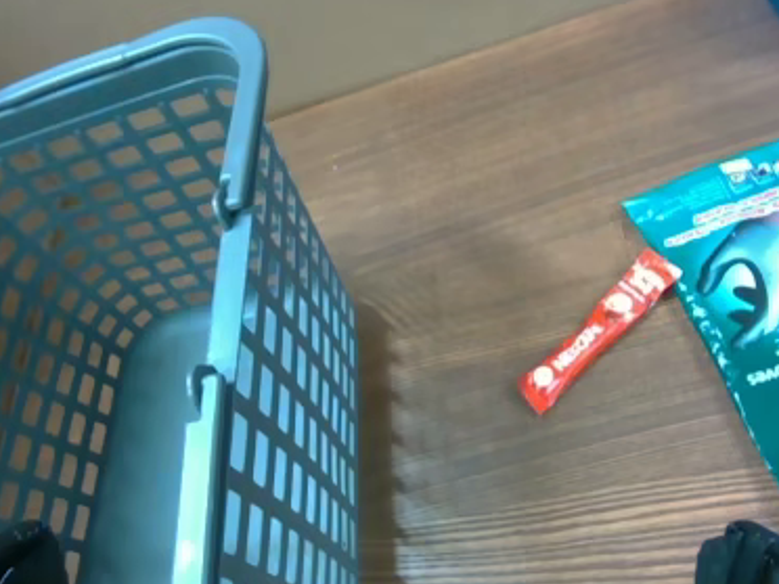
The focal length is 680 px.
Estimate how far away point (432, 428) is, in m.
0.537
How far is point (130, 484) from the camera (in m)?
0.585
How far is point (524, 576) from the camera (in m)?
0.460
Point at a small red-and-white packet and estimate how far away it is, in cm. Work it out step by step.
Location: (622, 306)
Edges: (528, 403), (666, 260)
Span in the image = √((666 − 528)² + (403 − 260)²) = 199 px
Actual span ≈ 15.5 cm
Depth = focal length × actual span / span in the image = 680 × 15.5 / 199 = 53.0 cm
